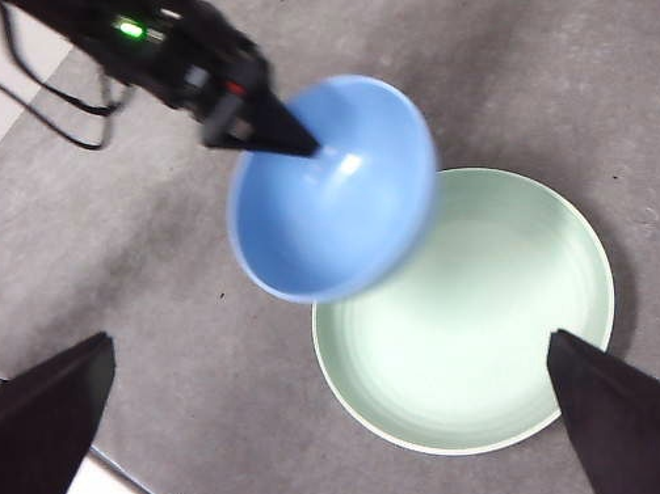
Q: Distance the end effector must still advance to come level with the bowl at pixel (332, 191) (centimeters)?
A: Ignoring sideways offset, the bowl at pixel (332, 191) is ahead of the fingertips along the gripper's axis by 27.7 cm.
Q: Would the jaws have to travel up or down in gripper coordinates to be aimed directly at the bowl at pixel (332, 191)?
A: For pointing at the bowl at pixel (332, 191), the required vertical shift in the gripper's frame is down.
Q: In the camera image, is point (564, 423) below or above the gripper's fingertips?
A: Point (564, 423) appears below the gripper's fingertips in the camera image.
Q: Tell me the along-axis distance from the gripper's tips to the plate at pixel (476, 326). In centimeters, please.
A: Along the tool axis, the plate at pixel (476, 326) sits beyond the tool tip by 23.5 cm.
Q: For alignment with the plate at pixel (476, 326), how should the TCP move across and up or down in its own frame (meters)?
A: Aligning the claw with the plate at pixel (476, 326) in the gripper's frame takes 0.097 m to the right and 0.145 m down.
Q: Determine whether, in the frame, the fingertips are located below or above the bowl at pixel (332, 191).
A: In the frame, the fingertips are below the bowl at pixel (332, 191).
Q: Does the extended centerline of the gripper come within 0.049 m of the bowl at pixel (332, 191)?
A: No.
